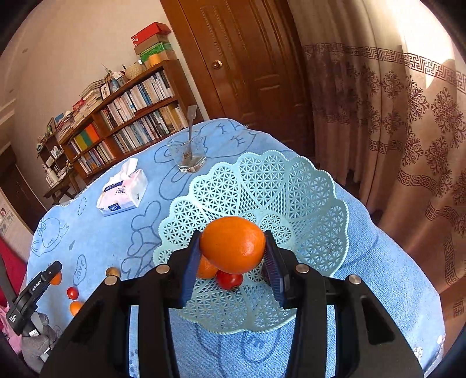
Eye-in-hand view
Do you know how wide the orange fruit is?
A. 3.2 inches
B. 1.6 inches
B.
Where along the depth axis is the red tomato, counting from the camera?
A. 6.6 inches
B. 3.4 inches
A.
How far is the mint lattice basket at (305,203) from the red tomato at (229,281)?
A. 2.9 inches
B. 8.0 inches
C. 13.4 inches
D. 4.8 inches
D.
